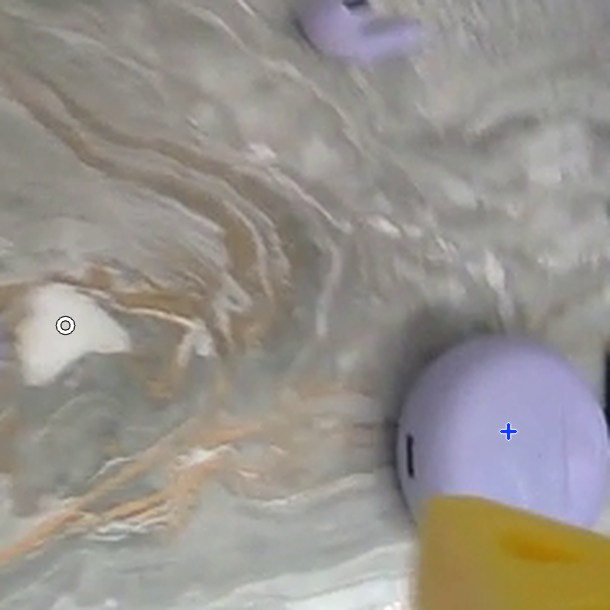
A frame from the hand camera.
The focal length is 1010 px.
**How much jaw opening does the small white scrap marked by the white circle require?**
1.9 cm.

